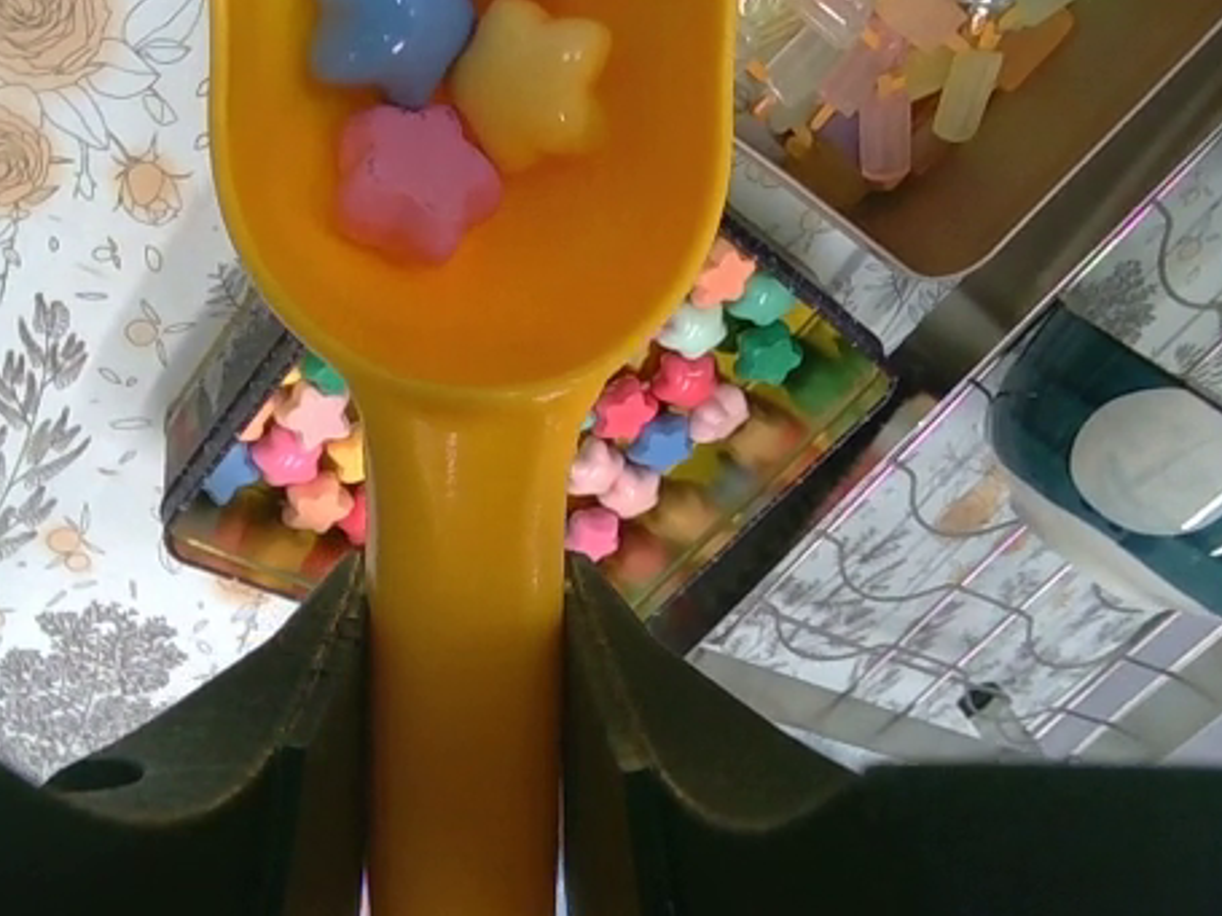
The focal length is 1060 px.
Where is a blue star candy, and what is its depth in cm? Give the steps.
Pixel: (398, 6)
Endpoints: (323, 14), (474, 14)
Apparent span = 474 − 323 = 151 px
Real span ≈ 1.8 cm
Depth = focal length × real span ÷ apparent span = 1060 × 1.8 ÷ 151 = 12.6 cm
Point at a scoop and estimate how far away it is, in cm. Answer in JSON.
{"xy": [474, 361], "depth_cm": 11.3}
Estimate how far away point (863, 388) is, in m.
0.339
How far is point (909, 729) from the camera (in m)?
0.564
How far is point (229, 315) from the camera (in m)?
0.325
